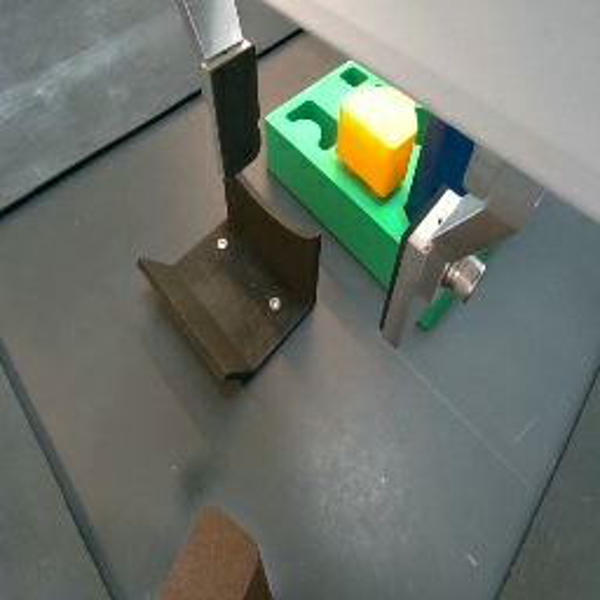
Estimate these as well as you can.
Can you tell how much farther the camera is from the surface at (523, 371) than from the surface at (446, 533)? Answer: approx. 2.3 in
